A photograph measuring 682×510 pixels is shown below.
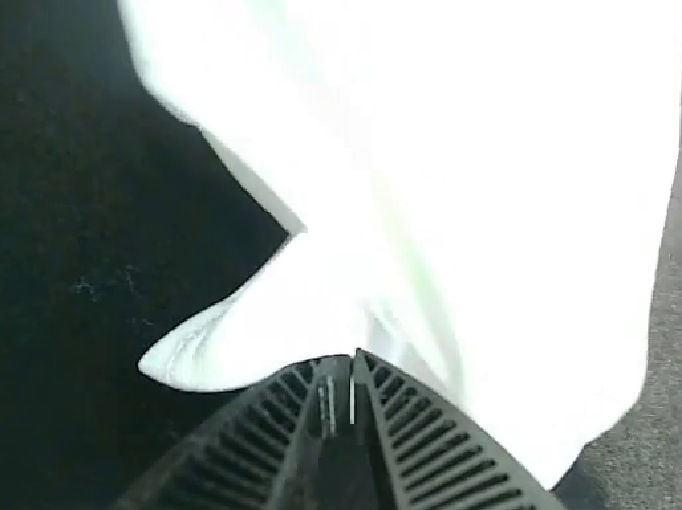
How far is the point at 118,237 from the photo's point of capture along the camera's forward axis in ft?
0.555

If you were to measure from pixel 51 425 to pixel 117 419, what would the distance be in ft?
0.066

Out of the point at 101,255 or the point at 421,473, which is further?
the point at 101,255

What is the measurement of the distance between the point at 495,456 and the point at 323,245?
0.072 metres

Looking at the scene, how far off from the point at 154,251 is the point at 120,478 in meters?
0.076

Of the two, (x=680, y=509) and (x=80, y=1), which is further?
(x=680, y=509)

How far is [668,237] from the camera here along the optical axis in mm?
165

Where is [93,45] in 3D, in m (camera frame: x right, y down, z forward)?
(-0.062, -0.053, 0.157)

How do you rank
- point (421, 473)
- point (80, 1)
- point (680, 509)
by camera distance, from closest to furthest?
1. point (421, 473)
2. point (80, 1)
3. point (680, 509)

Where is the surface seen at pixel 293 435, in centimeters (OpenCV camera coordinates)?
(-0.8, 3.1, 10.2)

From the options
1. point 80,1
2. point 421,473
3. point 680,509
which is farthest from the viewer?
point 680,509

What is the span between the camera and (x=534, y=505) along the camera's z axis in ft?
0.275

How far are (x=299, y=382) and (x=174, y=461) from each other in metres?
0.030

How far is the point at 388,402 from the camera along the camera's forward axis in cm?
11.0

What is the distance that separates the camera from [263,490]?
9.1 centimetres

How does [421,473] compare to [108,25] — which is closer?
[421,473]

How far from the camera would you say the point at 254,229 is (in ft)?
0.555

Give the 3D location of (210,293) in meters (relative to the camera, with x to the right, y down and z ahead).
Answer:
(-0.037, 0.011, 0.173)

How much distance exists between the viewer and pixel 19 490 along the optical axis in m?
0.192

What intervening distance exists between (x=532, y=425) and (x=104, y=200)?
0.133 metres

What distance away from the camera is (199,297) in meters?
0.174

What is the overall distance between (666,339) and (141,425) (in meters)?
0.160

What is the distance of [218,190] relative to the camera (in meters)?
0.166
